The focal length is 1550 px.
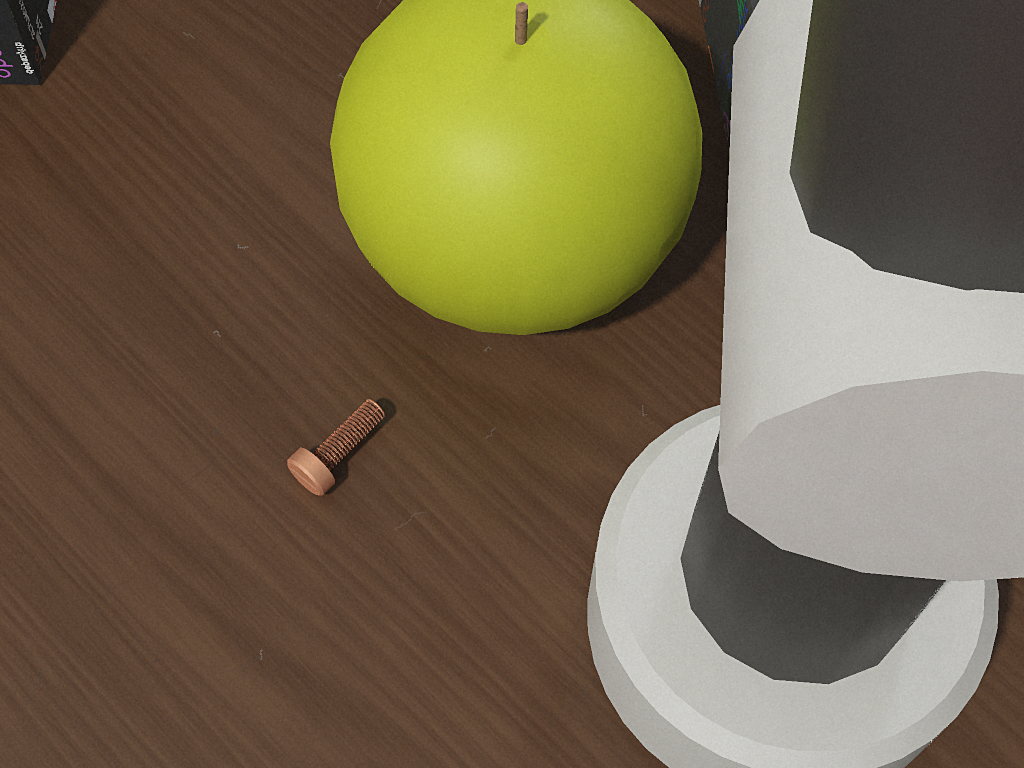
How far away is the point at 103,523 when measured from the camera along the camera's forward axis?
0.353 meters

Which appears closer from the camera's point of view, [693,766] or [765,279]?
[765,279]

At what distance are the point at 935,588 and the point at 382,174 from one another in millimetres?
141

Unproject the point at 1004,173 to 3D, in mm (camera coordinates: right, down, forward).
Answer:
(49, -21, 154)

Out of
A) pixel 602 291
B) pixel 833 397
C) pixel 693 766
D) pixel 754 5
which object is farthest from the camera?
pixel 754 5

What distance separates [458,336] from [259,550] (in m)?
0.071

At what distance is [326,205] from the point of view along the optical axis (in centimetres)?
39.4

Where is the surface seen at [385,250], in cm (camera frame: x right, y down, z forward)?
(-2.7, -2.9, 33.6)

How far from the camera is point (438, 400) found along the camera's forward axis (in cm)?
36.9

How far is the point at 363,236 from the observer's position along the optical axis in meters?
0.342

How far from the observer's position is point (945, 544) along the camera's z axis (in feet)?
0.691

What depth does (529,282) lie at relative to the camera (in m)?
0.328

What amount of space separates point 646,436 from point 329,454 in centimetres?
7.4

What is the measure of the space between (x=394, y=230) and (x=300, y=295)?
0.197ft

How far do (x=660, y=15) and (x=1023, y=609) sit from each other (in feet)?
0.608

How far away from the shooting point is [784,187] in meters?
0.196

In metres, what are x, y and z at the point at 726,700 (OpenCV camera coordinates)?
(0.042, 0.061, 0.301)

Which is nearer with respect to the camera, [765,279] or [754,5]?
[765,279]

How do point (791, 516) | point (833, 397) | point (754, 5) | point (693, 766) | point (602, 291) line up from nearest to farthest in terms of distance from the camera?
point (833, 397) < point (791, 516) < point (693, 766) < point (602, 291) < point (754, 5)

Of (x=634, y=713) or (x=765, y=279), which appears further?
(x=634, y=713)

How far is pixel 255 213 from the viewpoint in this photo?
1.289ft

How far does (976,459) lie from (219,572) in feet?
0.673

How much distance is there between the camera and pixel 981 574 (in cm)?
21.9
